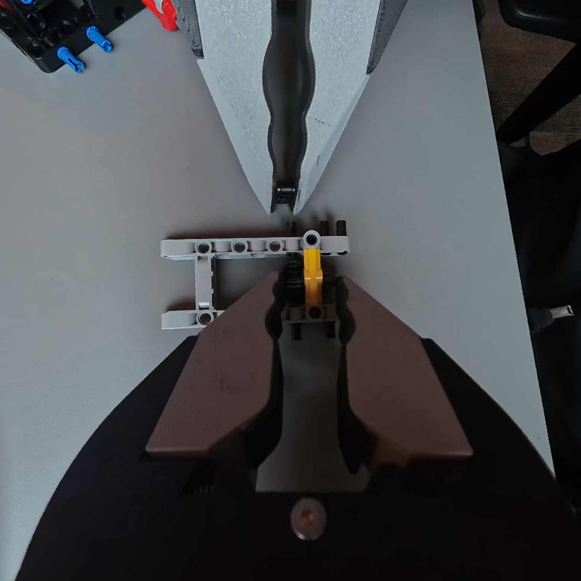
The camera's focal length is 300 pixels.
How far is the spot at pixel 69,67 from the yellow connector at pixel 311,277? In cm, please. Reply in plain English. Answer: The straight-line distance between the spot at pixel 69,67 and the yellow connector at pixel 311,277 is 14.7cm.
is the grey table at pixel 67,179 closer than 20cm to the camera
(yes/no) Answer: Yes
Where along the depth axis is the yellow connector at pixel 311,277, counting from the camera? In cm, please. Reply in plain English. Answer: Looking through the camera, the yellow connector at pixel 311,277 is about 13.3cm away.
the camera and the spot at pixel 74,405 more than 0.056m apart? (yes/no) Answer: Yes
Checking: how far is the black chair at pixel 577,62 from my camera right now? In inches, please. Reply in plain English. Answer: From the viewpoint of this photo, the black chair at pixel 577,62 is 13.0in away.
